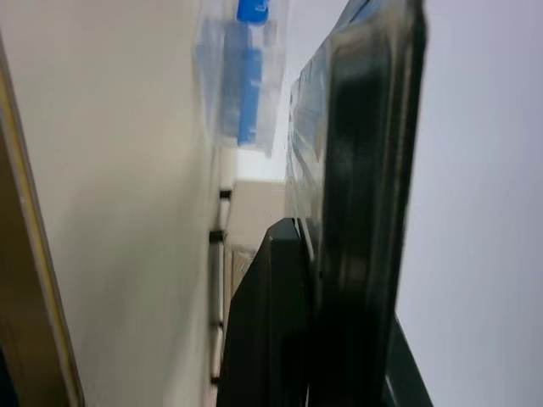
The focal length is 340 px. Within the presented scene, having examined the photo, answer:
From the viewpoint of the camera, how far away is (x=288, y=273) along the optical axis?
6.6 centimetres

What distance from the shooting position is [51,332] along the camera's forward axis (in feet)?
0.234

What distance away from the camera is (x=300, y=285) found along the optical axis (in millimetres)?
65
